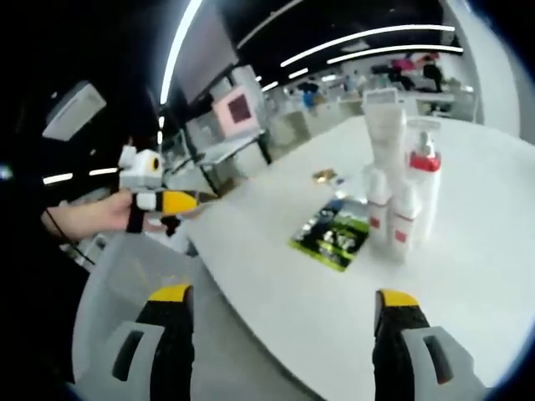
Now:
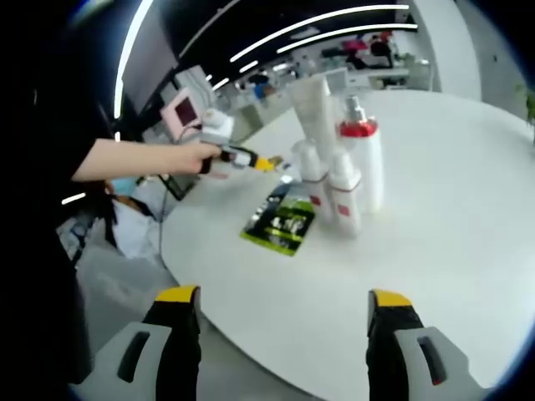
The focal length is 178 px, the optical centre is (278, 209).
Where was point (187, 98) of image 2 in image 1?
[243, 95]
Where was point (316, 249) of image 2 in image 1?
[366, 268]
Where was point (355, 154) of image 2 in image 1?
[420, 185]
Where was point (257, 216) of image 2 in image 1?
[308, 227]
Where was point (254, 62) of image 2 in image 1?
[304, 69]
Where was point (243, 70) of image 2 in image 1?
[293, 76]
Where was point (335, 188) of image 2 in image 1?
[398, 215]
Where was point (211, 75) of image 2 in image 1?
[260, 77]
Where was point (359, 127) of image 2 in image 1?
[427, 161]
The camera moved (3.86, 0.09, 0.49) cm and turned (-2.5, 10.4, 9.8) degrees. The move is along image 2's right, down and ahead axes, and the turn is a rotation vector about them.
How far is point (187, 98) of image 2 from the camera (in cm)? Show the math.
Match in image 1: (243, 95)
Lens distortion: too large to triangulate
Depth by eye ~ 56.5 cm
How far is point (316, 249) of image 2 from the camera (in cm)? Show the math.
Match in image 1: (366, 268)
Lens distortion: too large to triangulate
Depth by eye ~ 22.5 cm
